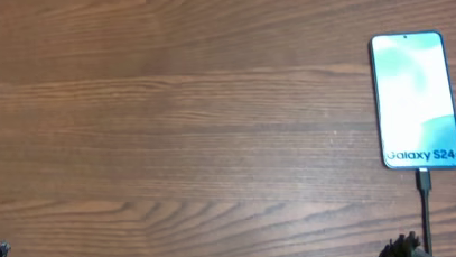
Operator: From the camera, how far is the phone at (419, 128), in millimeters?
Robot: Approx. 392 mm
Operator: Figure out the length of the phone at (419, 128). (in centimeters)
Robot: Approx. 15.7 cm
